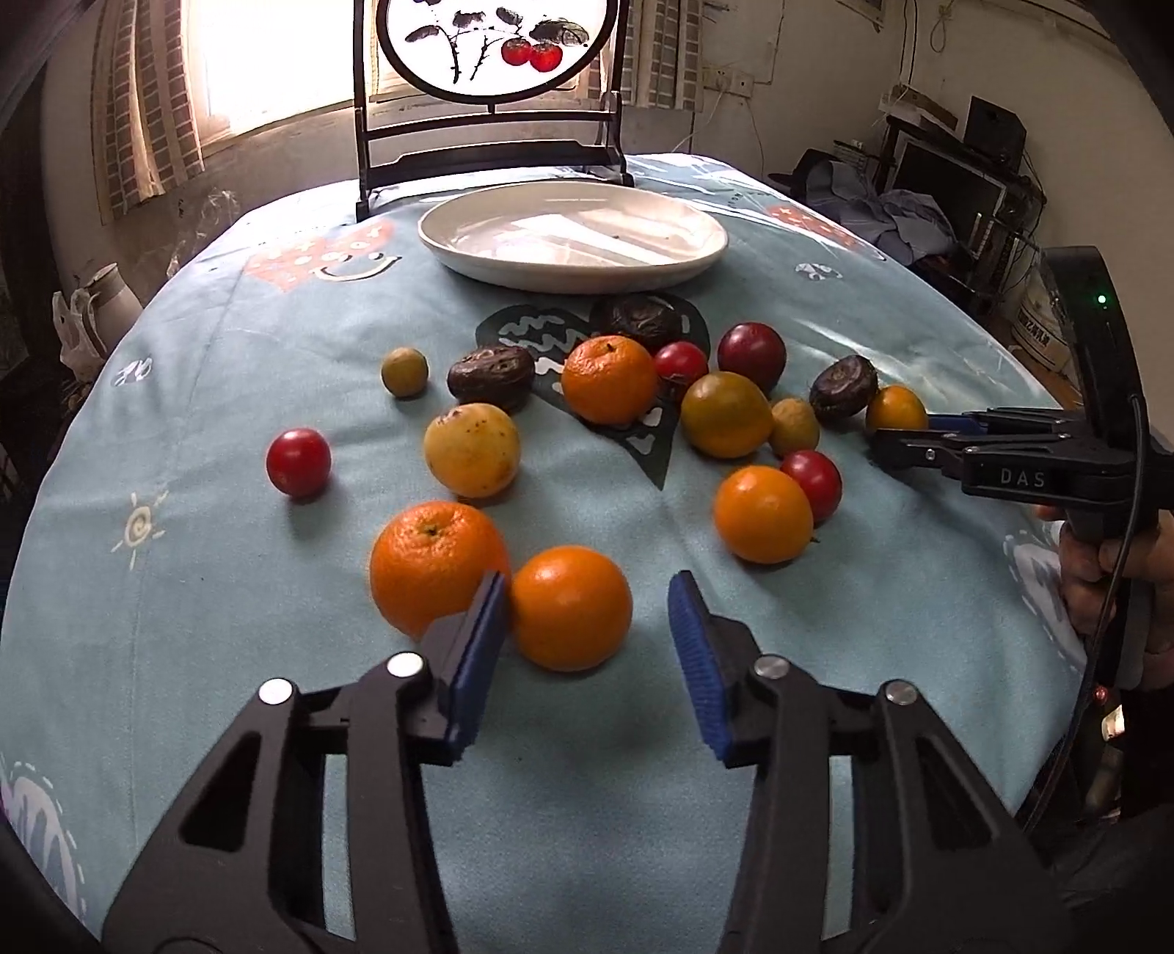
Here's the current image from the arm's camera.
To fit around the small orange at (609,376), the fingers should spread 4 cm.
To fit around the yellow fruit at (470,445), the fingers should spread 4 cm.
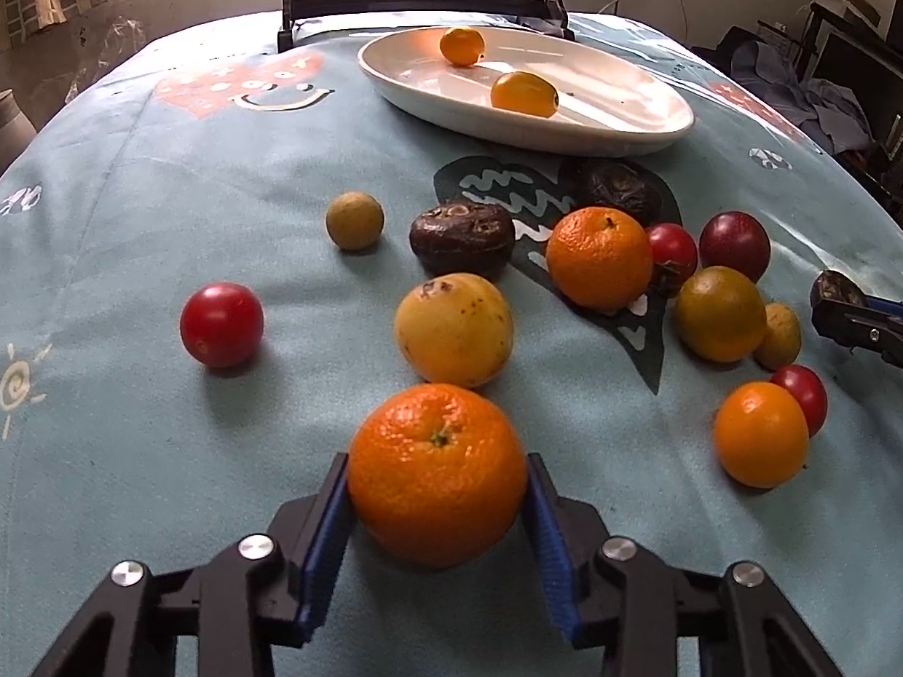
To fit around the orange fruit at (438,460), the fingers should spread 4 cm.
